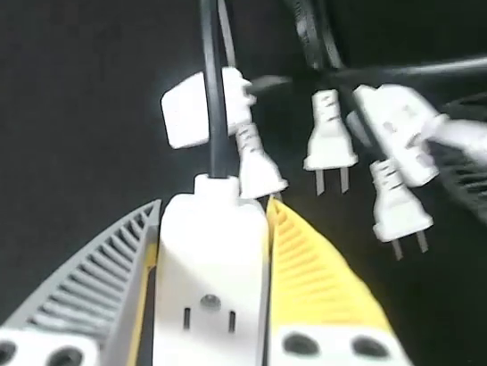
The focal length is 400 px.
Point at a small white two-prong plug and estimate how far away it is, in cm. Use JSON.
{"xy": [330, 151], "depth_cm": 20.6}
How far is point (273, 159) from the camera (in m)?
0.22
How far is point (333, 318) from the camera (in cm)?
8.0
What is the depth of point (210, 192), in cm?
11.4
